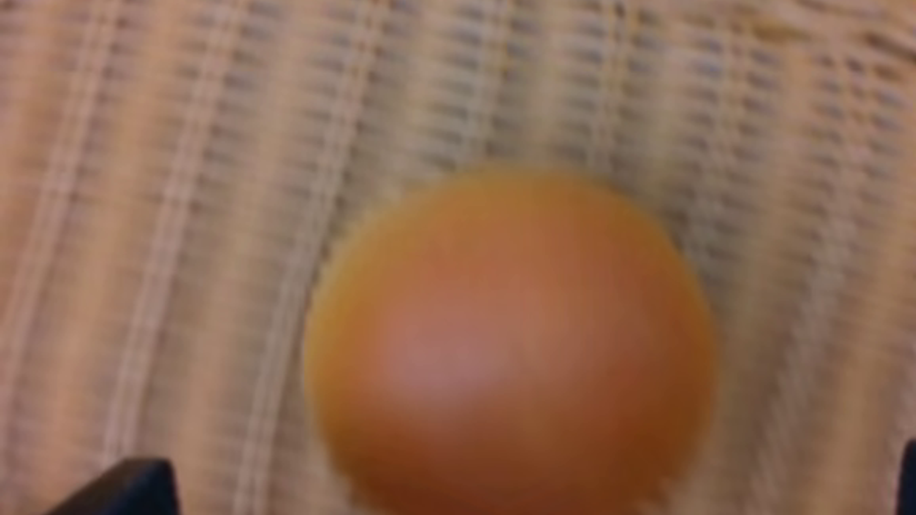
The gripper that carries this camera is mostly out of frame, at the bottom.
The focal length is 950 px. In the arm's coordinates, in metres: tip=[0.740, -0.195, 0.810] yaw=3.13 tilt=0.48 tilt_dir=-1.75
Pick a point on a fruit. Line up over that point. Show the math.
Fruit: pixel (507, 352)
Where the gripper would land: (496, 436)
Gap right in the picture ≈ -0.002 m
Gap up in the picture ≈ 0.018 m
Picture right, in the arm's axes = (cos(yaw), sin(yaw)) = (cos(3.13), sin(3.13)) = (-1.000, 0.012)
Picture up, in the arm's axes = (-sin(yaw), cos(yaw)) = (-0.012, -1.000)
Move = gap right × picture right + gap up × picture up = -0.002 × (-1.000, 0.012) + 0.018 × (-0.012, -1.000) = (0.002, -0.018) m
Goal = tip + move = (0.740, -0.195) + (0.002, -0.018) = (0.742, -0.213) m
Distance to move = √(0.002² + (-0.018)²) = 0.018 m
Lined up already (within 0.02 m)? 0.018 < 0.02, so yes
